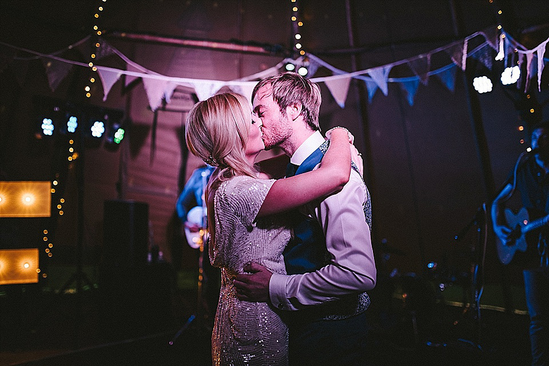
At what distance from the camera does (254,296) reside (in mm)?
1223

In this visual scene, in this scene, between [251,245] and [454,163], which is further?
[454,163]

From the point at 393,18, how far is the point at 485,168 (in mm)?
2762

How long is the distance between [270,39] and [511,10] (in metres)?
3.40

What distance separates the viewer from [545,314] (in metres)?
2.62

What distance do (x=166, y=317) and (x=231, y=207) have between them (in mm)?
3309

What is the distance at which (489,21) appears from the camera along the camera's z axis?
4.99 meters

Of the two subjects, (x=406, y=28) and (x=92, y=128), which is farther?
(x=406, y=28)

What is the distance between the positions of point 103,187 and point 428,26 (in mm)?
5477

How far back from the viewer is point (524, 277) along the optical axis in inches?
108

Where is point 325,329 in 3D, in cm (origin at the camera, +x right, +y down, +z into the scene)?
(17, 48, 120)

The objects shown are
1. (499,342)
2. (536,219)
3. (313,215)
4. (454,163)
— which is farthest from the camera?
(454,163)

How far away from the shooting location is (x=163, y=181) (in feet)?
18.6

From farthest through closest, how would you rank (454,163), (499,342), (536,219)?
(454,163)
(499,342)
(536,219)

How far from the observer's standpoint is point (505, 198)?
3354 millimetres

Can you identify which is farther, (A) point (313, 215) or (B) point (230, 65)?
(B) point (230, 65)

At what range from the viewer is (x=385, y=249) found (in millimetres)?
4246

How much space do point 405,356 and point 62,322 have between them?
3874 mm

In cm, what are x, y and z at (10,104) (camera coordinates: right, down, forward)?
(-362, -108, 499)

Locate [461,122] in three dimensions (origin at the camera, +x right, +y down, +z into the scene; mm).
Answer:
(2622, -847, 5113)

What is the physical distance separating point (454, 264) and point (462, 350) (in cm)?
196

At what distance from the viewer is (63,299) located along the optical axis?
5.34 metres

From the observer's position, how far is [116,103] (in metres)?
5.52
